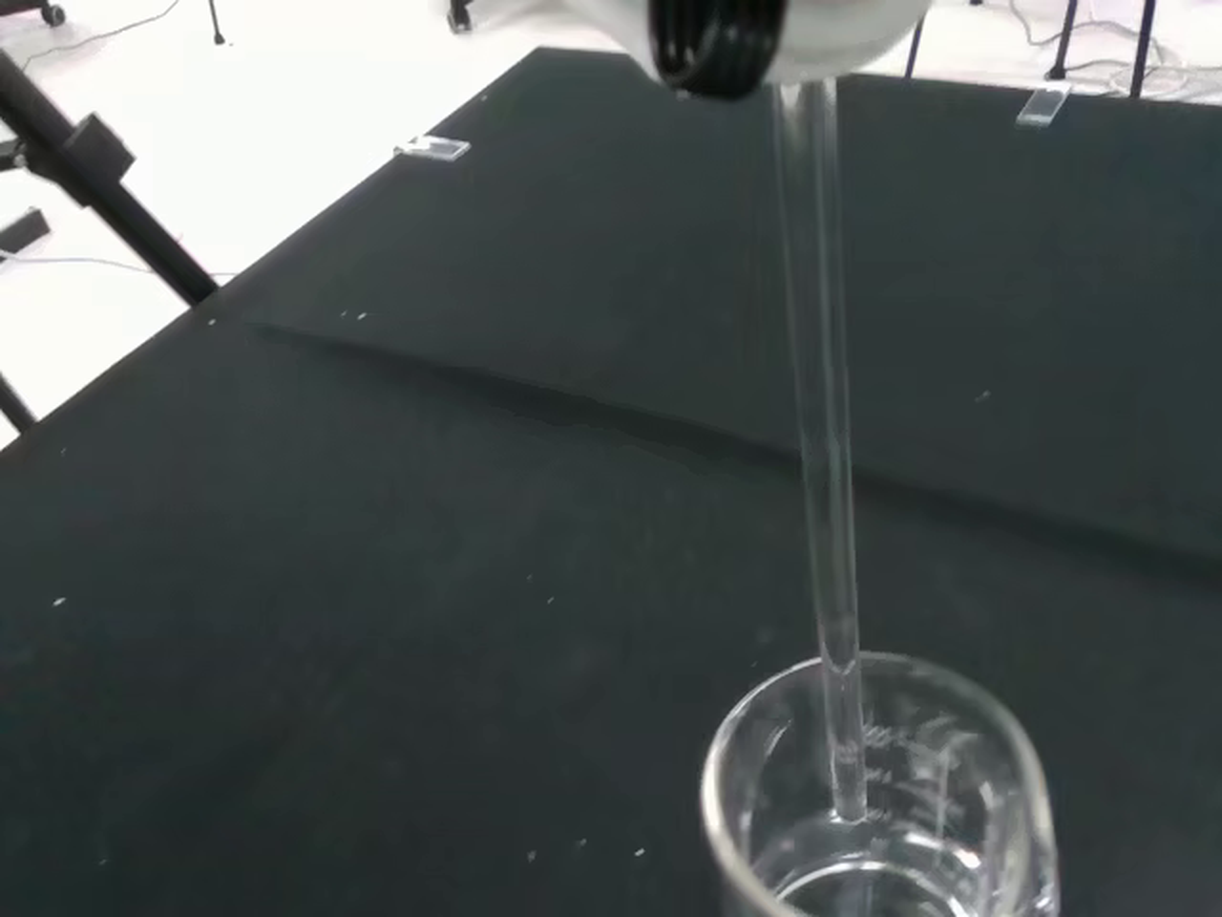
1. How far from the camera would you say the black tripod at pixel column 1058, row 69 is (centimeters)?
225.8cm.
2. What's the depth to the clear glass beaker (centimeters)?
About 27.2cm from the camera.
